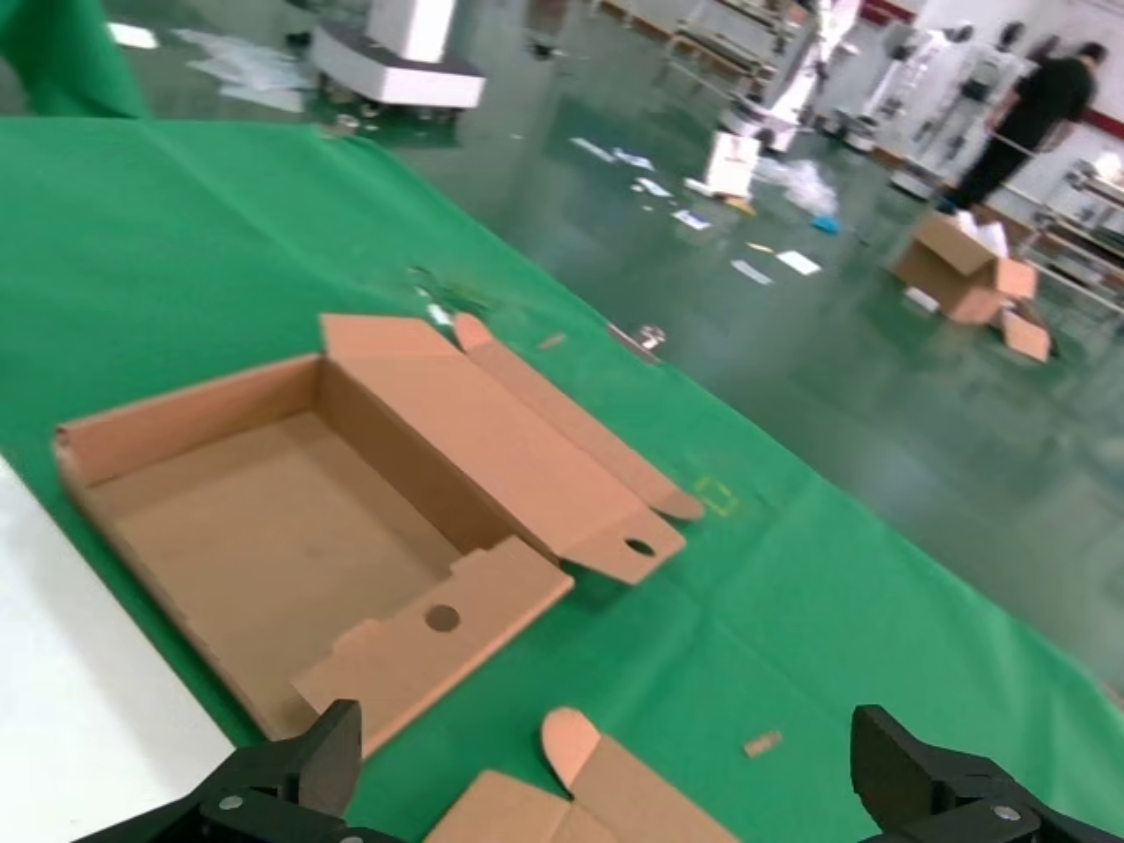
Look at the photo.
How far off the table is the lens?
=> It's 0.360 metres up.
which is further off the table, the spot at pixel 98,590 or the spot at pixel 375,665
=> It's the spot at pixel 375,665.
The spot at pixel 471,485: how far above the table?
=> Its height is 0.042 metres.
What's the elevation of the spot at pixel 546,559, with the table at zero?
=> Its height is 0.044 metres.
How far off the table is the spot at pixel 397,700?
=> It's 0.046 metres up.
